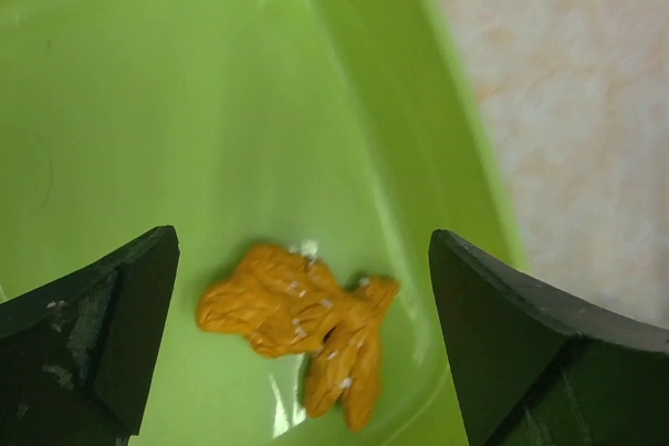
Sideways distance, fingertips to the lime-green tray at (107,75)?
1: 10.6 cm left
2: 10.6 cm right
1
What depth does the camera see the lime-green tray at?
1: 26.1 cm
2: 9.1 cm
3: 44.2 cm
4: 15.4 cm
1
